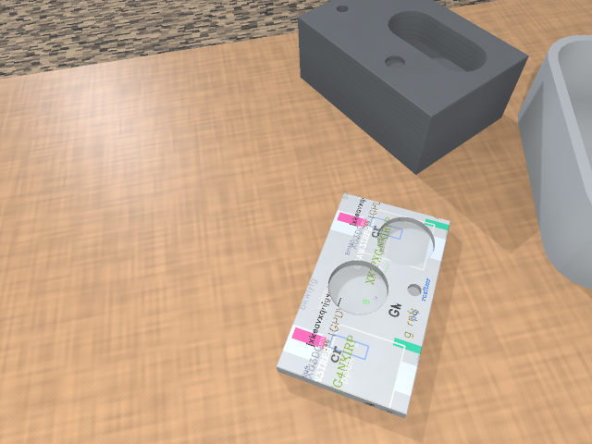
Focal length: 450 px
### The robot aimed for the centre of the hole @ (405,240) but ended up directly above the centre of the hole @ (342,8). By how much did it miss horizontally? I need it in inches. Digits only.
7.7

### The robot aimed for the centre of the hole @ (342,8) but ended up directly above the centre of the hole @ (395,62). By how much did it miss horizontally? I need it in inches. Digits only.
3.1

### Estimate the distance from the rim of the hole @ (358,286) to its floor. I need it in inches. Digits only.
0.3

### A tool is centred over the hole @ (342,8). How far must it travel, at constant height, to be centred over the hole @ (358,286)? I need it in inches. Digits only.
8.9

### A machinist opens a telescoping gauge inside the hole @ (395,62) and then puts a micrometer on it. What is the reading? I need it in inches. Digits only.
0.6

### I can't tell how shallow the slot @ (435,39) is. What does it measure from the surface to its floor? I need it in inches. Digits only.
1.0

